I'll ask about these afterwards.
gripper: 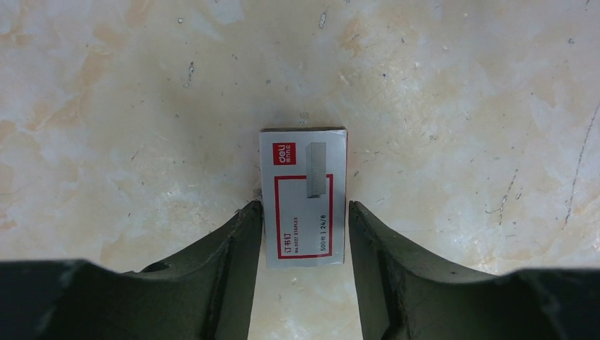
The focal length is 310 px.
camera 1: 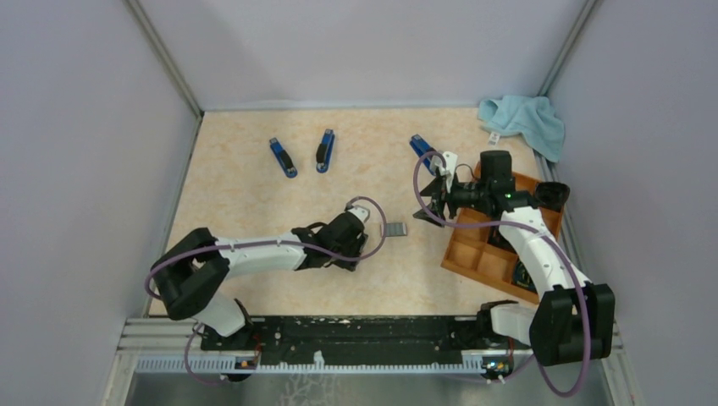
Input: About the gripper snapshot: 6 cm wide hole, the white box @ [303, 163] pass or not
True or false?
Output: True.
